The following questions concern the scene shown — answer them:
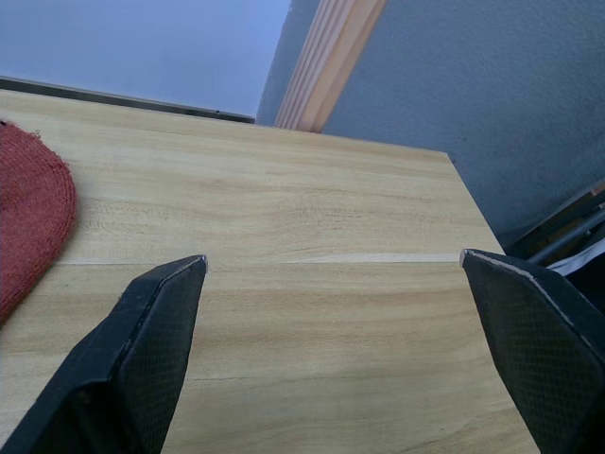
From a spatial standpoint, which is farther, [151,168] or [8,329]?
[151,168]

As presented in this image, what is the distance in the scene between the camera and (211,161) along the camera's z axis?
0.722 feet

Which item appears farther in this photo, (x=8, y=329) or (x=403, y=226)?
(x=403, y=226)

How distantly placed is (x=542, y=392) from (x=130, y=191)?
7.37 inches

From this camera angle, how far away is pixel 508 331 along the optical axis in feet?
0.270

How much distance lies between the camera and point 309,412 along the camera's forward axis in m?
0.150

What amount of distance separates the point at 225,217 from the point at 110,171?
65 millimetres

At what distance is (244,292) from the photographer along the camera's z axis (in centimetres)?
17.1

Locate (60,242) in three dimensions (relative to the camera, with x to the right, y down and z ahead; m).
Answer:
(-0.106, 0.007, 0.159)

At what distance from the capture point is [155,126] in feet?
0.730

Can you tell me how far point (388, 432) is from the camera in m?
0.154

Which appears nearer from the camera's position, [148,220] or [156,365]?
[156,365]

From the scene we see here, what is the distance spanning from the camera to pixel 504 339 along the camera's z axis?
0.085 m

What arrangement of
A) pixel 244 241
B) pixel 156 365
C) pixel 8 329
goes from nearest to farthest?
pixel 156 365 < pixel 8 329 < pixel 244 241

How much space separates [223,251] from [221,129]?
0.094m

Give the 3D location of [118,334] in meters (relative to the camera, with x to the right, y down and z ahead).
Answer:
(-0.032, 0.019, 0.064)

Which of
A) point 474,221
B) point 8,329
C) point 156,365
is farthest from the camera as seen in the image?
point 474,221

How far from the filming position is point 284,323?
0.169m

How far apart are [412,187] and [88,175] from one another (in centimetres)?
20.0

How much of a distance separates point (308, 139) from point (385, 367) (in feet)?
0.509

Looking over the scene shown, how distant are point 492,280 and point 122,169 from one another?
18.4 centimetres

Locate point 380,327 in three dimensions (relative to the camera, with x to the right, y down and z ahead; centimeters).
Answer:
(3.8, 5.0, 18.3)

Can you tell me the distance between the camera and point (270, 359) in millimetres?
157
